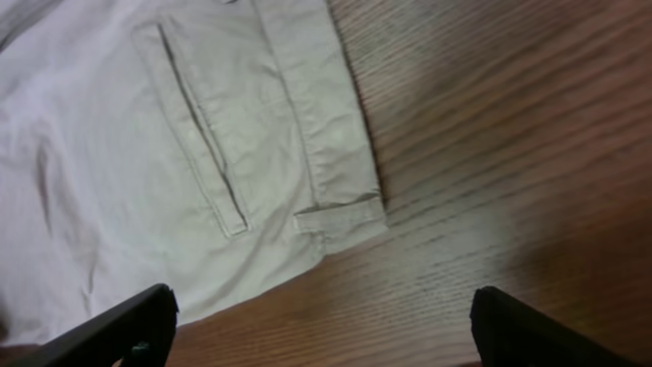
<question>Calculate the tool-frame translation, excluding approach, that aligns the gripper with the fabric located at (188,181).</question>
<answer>In gripper coordinates, pointing the fingers straight at the fabric located at (188,181) calls for a shift of 98 mm to the left and 28 mm down.</answer>
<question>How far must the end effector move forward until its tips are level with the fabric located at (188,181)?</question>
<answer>I'd say 144 mm.</answer>
